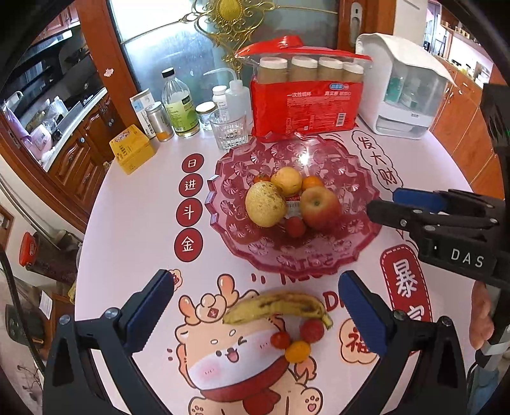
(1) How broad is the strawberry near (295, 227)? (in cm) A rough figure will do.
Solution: About 3 cm.
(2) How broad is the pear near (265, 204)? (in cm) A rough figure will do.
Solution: About 6 cm.
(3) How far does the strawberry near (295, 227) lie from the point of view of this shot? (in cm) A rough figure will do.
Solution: Depth: 29 cm.
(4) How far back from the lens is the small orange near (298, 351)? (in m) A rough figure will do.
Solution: That's 0.20 m.
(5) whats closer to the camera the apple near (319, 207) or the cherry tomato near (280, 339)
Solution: The cherry tomato, I think.
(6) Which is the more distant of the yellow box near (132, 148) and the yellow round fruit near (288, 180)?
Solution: The yellow box, I'd say.
